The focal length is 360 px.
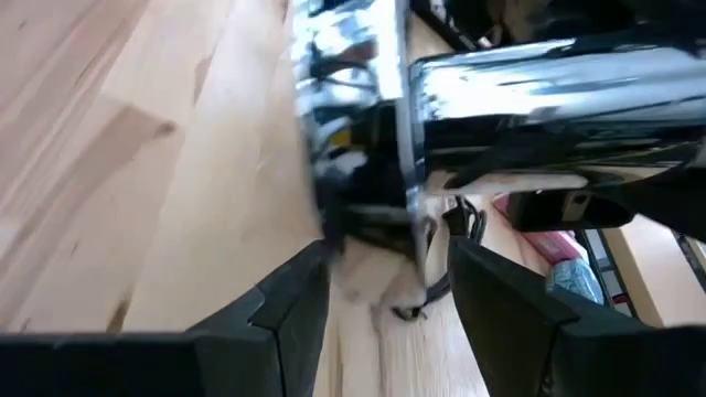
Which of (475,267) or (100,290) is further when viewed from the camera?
(100,290)

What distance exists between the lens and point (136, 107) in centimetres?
18.4

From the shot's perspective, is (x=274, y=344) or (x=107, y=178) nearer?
(x=274, y=344)

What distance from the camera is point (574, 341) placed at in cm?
5.5

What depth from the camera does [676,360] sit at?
4.0cm

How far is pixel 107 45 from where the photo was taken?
18.9cm

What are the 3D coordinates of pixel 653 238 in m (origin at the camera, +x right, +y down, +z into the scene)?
(0.692, 0.090, 0.811)

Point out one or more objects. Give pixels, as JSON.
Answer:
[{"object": "socket", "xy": [519, 89]}]

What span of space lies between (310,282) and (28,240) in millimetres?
122

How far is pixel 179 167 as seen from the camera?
0.610ft

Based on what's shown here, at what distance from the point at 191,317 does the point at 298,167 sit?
4.67 inches

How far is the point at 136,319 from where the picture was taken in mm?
145

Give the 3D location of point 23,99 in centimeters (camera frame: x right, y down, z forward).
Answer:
(-14.1, -4.3, 15.2)

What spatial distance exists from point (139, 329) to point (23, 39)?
143 mm

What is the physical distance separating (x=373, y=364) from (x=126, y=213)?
0.156m

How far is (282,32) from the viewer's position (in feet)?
0.982

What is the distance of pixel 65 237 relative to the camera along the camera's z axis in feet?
0.462

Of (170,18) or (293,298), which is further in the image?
(170,18)
